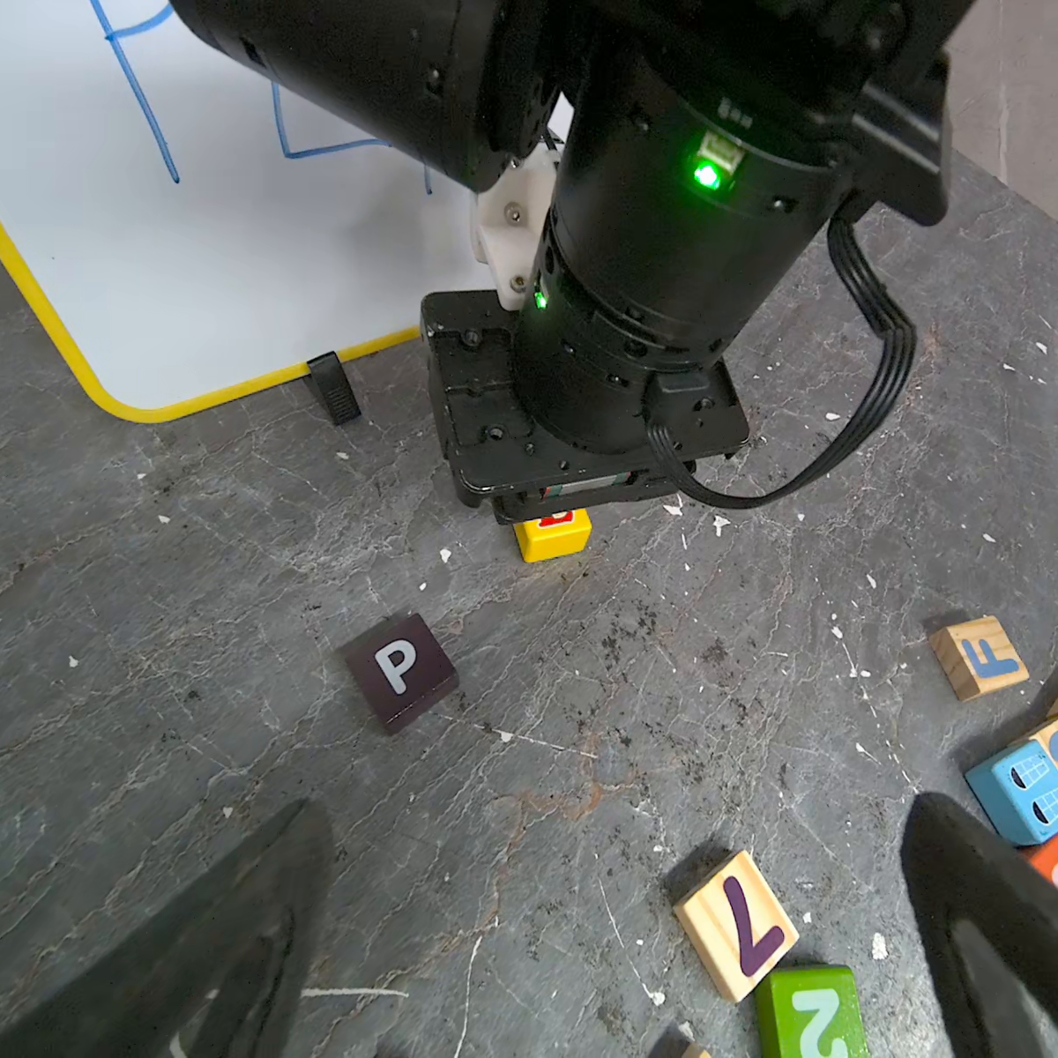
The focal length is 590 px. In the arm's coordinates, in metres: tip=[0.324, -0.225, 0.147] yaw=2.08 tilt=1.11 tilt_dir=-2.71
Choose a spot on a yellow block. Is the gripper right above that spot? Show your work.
Yellow block: pixel (551, 538)
Going straight down, the gripper lands at: (553, 907)
Offset right in the picture ≈ -0.011 m
Offset up in the picture ≈ 0.123 m
Picture right, in the arm's axes = (cos(yaw), sin(yaw)) = (cos(2.08), sin(2.08)) = (-0.487, 0.873)
Picture up, in the arm's axes = (-sin(yaw), cos(yaw)) = (-0.873, -0.487)
Move = offset right × picture right + offset up × picture up = -0.011 × (-0.487, 0.873) + 0.123 × (-0.873, -0.487) = (-0.102, -0.070) m
Target = tip + move = (0.324, -0.225) + (-0.102, -0.070) = (0.222, -0.295) m
Length of the move = √((-0.102)² + (-0.070)²) = 0.124 m
Lined up (within 0.02 m)? 0.124 ≥ 0.02, so no
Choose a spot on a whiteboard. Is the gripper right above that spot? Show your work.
Whiteboard: pixel (227, 244)
Going straight down, the gripper lands at: (553, 907)
Offset right in the picture ≈ -0.150 m
Offset up in the picture ≈ 0.203 m
Picture right, in the arm's axes = (cos(yaw), sin(yaw)) = (cos(2.08), sin(2.08)) = (-0.487, 0.873)
Picture up, in the arm's axes = (-sin(yaw), cos(yaw)) = (-0.873, -0.487)
Move = offset right × picture right + offset up × picture up = -0.150 × (-0.487, 0.873) + 0.203 × (-0.873, -0.487) = (-0.104, -0.230) m
Target = tip + move = (0.324, -0.225) + (-0.104, -0.230) = (0.220, -0.455) m
Length of the move = √((-0.104)² + (-0.230)²) = 0.252 m
Lined up (within 0.02 m)? 0.252 ≥ 0.02, so no
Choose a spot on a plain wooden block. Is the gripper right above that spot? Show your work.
Plain wooden block: pixel (974, 648)
Going straight down, the gripper lands at: (553, 907)
Offset right in the picture ≈ 0.185 m
Offset up in the picture ≈ 0.095 m
Picture right, in the arm's axes = (cos(yaw), sin(yaw)) = (cos(2.08), sin(2.08)) = (-0.487, 0.873)
Picture up, in the arm's axes = (-sin(yaw), cos(yaw)) = (-0.873, -0.487)
Move = offset right × picture right + offset up × picture up = 0.185 × (-0.487, 0.873) + 0.095 × (-0.873, -0.487) = (-0.173, 0.115) m
Target = tip + move = (0.324, -0.225) + (-0.173, 0.115) = (0.151, -0.110) m
Length of the move = √((-0.173)² + 0.115²) = 0.208 m
Lined up (within 0.02 m)? 0.208 ≥ 0.02, so no
